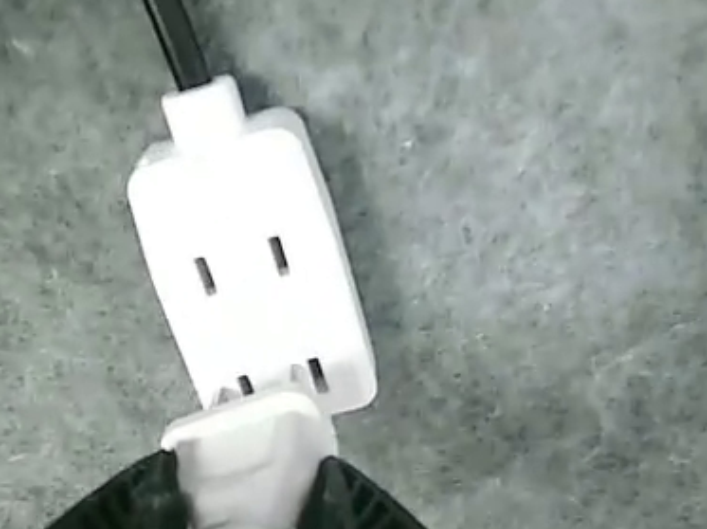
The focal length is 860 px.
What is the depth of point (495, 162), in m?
0.15
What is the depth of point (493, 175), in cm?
14.9
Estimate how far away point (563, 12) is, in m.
0.14
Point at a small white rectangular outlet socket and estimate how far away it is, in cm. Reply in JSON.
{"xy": [230, 198], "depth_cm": 13.5}
